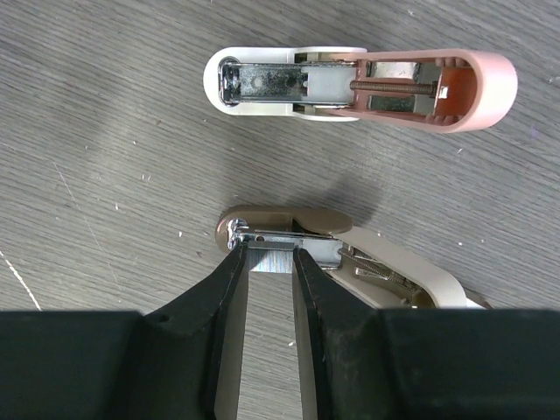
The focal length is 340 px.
- Is it the spot at pixel [337, 34] or the spot at pixel [528, 226] that's closer to the camera?
1) the spot at pixel [337, 34]
2) the spot at pixel [528, 226]
- 1) the spot at pixel [337, 34]
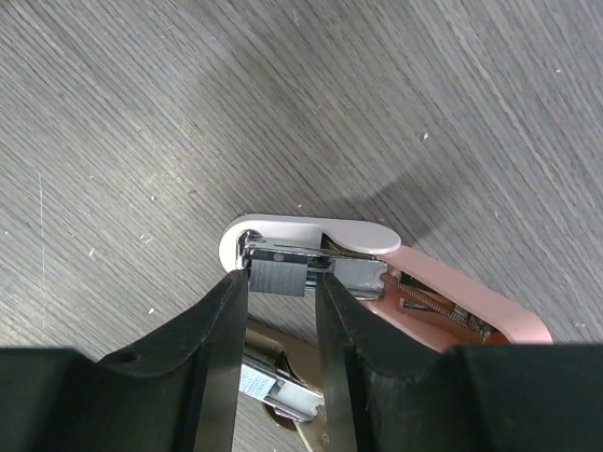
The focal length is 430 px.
- Is it the spot at pixel [301, 418] or the spot at pixel [27, 56] that's closer to the camera?
1) the spot at pixel [301, 418]
2) the spot at pixel [27, 56]
- 2) the spot at pixel [27, 56]
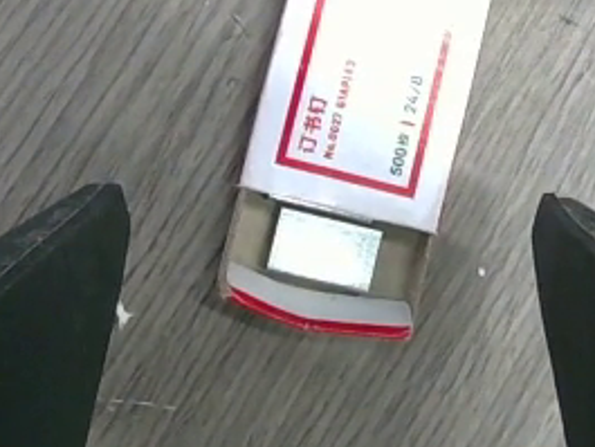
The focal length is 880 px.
- Is it the spot at pixel [459, 360] or the spot at pixel [587, 434] that's closer to the camera?
1) the spot at pixel [587, 434]
2) the spot at pixel [459, 360]
- 1) the spot at pixel [587, 434]
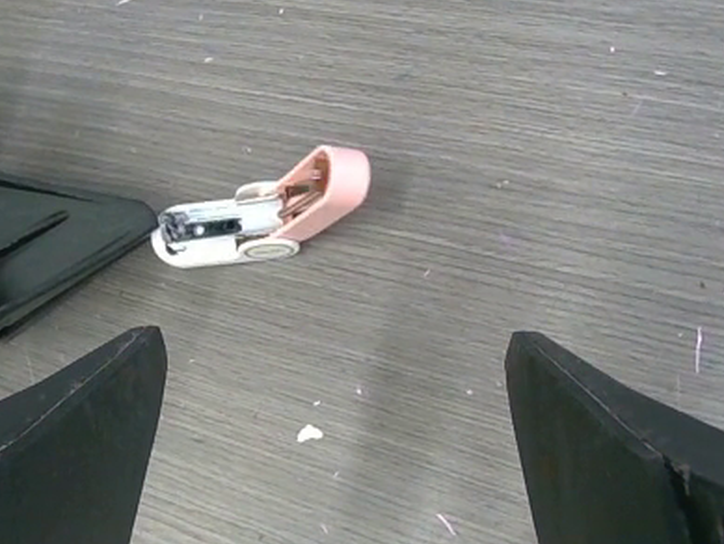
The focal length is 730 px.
- Is it the spot at pixel [157, 533] or the spot at pixel [90, 151] that's closer to the camera?
1) the spot at pixel [157, 533]
2) the spot at pixel [90, 151]
- 1) the spot at pixel [157, 533]
